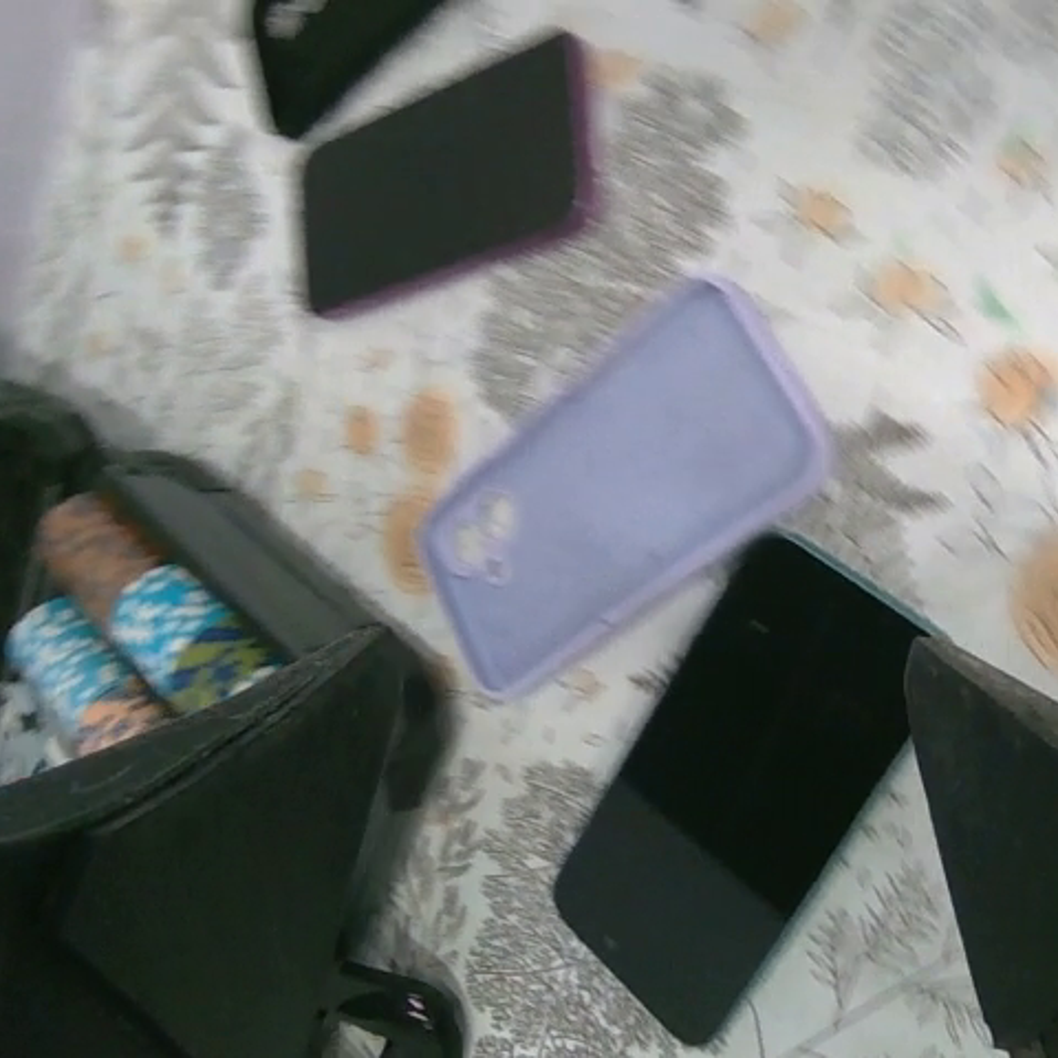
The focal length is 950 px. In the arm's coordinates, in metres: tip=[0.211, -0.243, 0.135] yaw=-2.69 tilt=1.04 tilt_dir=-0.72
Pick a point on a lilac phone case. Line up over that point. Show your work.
Lilac phone case: at (671, 457)
Going straight down, the gripper lands at: (903, 627)
Gap right in the image ≈ -0.072 m
Gap up in the image ≈ 0.051 m
Image right, in the arm's axes = (cos(yaw), sin(yaw)) = (cos(-2.69), sin(-2.69)) = (-0.900, -0.436)
Image up, in the arm's axes = (-sin(yaw), cos(yaw)) = (0.436, -0.900)
Move = gap right × image right + gap up × image up = -0.072 × (-0.900, -0.436) + 0.051 × (0.436, -0.900) = (0.087, -0.015) m
New position = tip + move = (0.211, -0.243) + (0.087, -0.015) = (0.298, -0.258) m
Length of the move = √(0.087² + (-0.015)²) = 0.088 m
Lined up before the move (within 0.02 m)? 0.088 ≥ 0.02, so no
